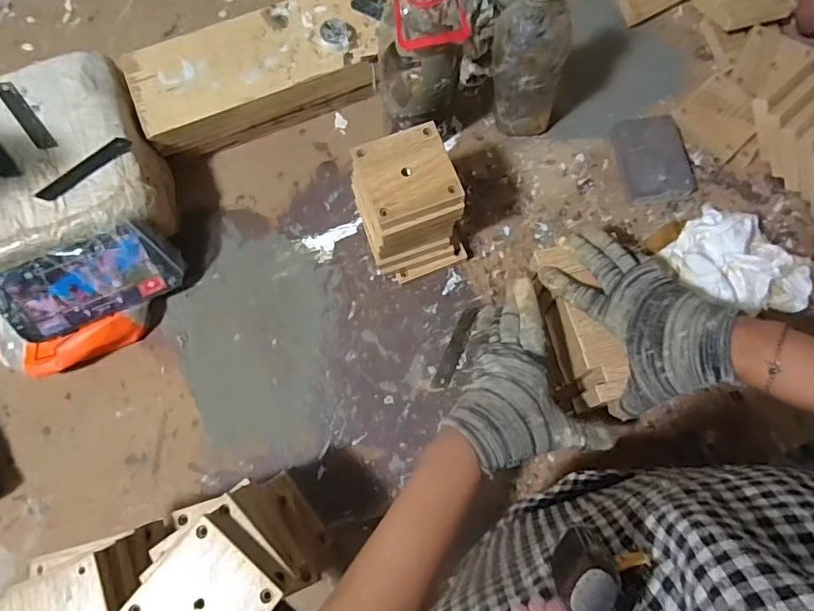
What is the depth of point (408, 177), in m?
0.47
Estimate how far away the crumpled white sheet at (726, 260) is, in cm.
54.6
